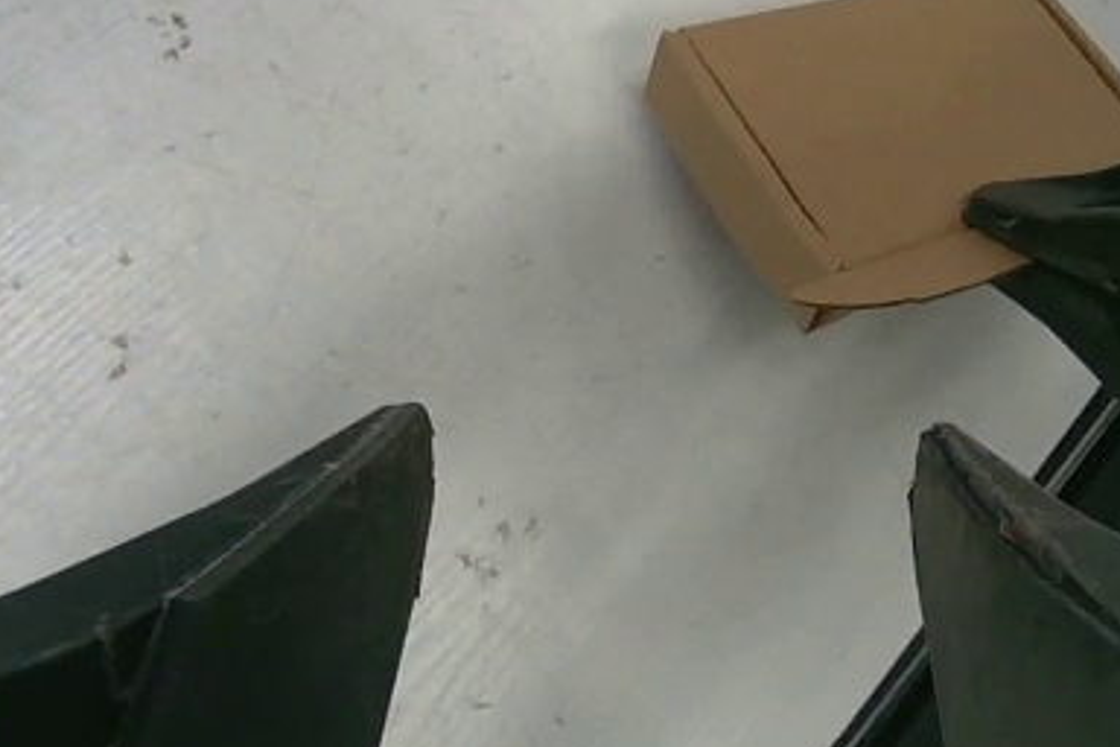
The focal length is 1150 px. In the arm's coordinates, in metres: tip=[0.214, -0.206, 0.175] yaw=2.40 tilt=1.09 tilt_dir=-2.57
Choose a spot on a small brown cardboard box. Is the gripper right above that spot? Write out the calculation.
Small brown cardboard box: at (838, 129)
Going straight down, the gripper lands at: (421, 454)
Gap right in the picture ≈ 0.094 m
Gap up in the picture ≈ 0.085 m
Picture right, in the arm's axes = (cos(yaw), sin(yaw)) = (cos(2.40), sin(2.40)) = (-0.737, 0.675)
Picture up, in the arm's axes = (-sin(yaw), cos(yaw)) = (-0.675, -0.737)
Move = gap right · picture right + gap up · picture up = 0.094 · (-0.737, 0.675) + 0.085 · (-0.675, -0.737) = (-0.127, 0.001) m
Target = tip + move = (0.214, -0.206) + (-0.127, 0.001) = (0.087, -0.205) m
Distance to move = √((-0.127)² + 0.001²) = 0.127 m
Lined up (within 0.02 m)? 0.127 ≥ 0.02, so no
